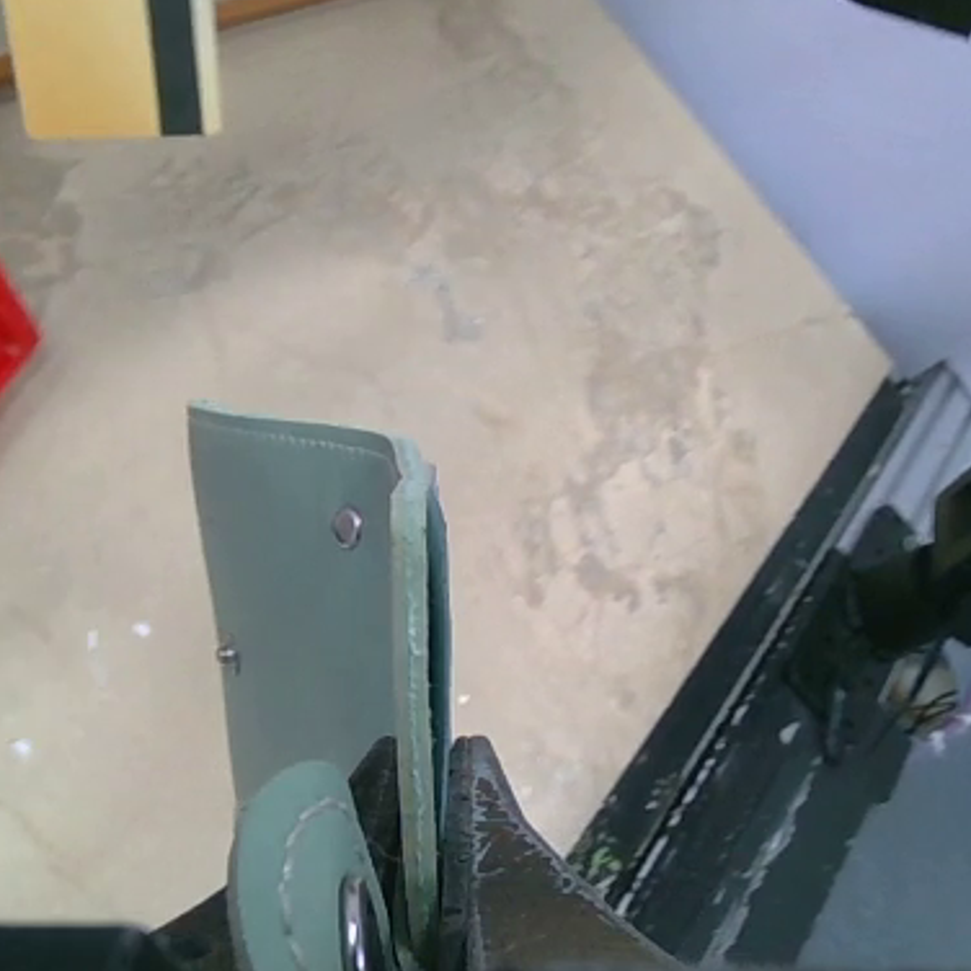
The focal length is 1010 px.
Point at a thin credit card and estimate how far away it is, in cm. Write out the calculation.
Position in the image: (109, 40)
Endpoints: (11, 53), (215, 45)
Apparent size = √((215 - 11)² + (53 - 45)²) = 204 px
True size ≈ 5.3 cm
Depth = focal length · true size / apparent size = 1010 · 5.3 / 204 = 26.2 cm
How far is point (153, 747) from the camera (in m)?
0.44
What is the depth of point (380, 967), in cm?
8.0
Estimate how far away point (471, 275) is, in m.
0.62
